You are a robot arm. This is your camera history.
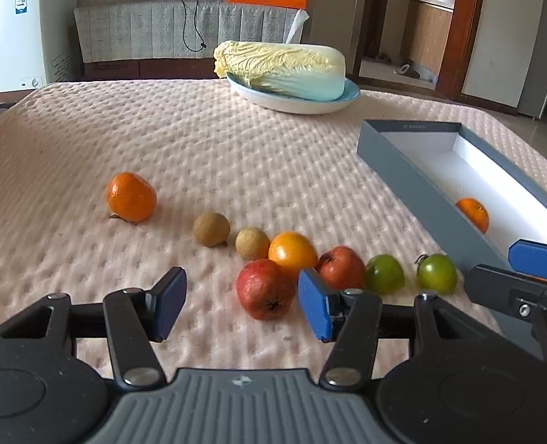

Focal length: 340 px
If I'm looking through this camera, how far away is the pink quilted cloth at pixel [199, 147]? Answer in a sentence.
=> The pink quilted cloth at pixel [199, 147] lies at roughly 35 cm from the camera.
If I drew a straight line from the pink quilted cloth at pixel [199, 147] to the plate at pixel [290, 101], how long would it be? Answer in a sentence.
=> The pink quilted cloth at pixel [199, 147] and the plate at pixel [290, 101] are 14 cm apart.
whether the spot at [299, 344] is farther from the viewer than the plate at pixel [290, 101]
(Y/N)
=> N.
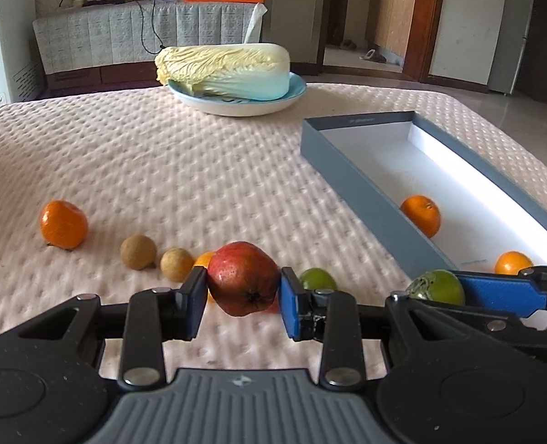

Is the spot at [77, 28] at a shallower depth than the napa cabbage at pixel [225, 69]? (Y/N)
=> N.
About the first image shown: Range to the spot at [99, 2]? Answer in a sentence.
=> The distance from the camera to the spot at [99, 2] is 145 cm.
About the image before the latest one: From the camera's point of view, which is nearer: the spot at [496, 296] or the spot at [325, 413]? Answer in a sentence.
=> Between the spot at [496, 296] and the spot at [325, 413], the one more in the foreground is the spot at [325, 413].
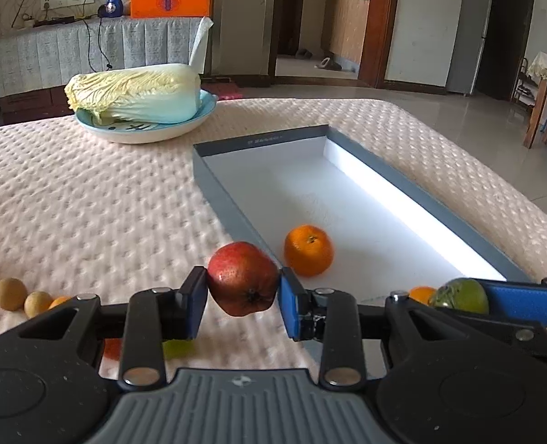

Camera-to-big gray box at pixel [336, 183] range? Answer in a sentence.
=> The distance between the lens and the big gray box at pixel [336, 183] is 37 cm.
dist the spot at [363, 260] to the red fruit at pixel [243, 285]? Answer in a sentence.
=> The straight-line distance between the spot at [363, 260] and the red fruit at pixel [243, 285] is 17 cm.
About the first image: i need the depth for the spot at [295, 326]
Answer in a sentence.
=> The distance between the camera and the spot at [295, 326] comes out to 20 cm.
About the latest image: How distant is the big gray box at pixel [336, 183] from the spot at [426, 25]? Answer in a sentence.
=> The actual distance between the spot at [426, 25] and the big gray box at pixel [336, 183] is close to 281 cm.
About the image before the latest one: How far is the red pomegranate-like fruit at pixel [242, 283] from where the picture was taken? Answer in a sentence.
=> The camera is separated from the red pomegranate-like fruit at pixel [242, 283] by 14 cm.
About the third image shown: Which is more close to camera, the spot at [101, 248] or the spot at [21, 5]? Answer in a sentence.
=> From the camera's viewpoint, the closer of the spot at [101, 248] and the spot at [21, 5] is the spot at [101, 248].
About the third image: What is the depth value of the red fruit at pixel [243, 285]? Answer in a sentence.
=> The photo places the red fruit at pixel [243, 285] at a depth of 14 cm.
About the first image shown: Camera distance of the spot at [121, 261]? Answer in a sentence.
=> The distance between the lens and the spot at [121, 261] is 22 cm.
